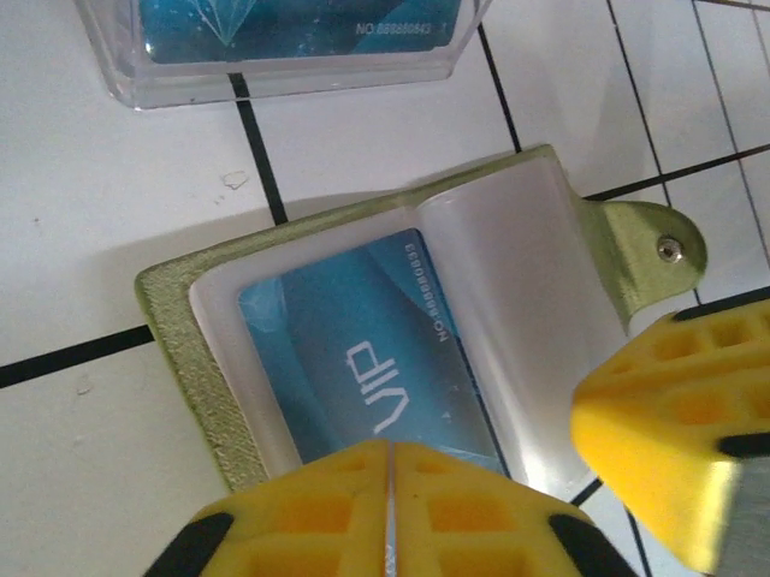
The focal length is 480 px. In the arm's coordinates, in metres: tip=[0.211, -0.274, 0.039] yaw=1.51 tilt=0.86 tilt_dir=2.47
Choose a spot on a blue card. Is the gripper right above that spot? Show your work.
Blue card: at (361, 361)
Where the gripper would land: (321, 448)
Gap right in the picture ≈ 0.002 m
Gap up in the picture ≈ 0.021 m
Picture right, in the arm's axes = (cos(yaw), sin(yaw)) = (cos(1.51), sin(1.51)) = (0.061, 0.998)
Picture up, in the arm's axes = (-sin(yaw), cos(yaw)) = (-0.998, 0.061)
Move = gap right × picture right + gap up × picture up = 0.002 × (0.061, 0.998) + 0.021 × (-0.998, 0.061) = (-0.021, 0.003) m
Goal = tip + move = (0.211, -0.274) + (-0.021, 0.003) = (0.190, -0.271) m
Distance to move = √((-0.021)² + 0.003²) = 0.021 m
Lined up (within 0.02 m)? 0.021 ≥ 0.02, so no
